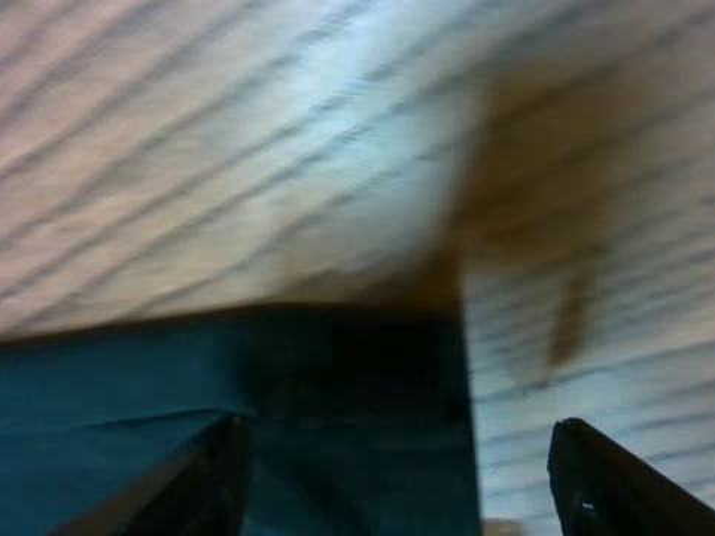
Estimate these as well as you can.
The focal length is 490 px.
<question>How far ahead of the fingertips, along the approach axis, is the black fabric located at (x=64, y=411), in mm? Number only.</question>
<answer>26</answer>
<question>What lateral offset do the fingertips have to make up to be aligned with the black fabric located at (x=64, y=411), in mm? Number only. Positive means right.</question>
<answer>-88</answer>
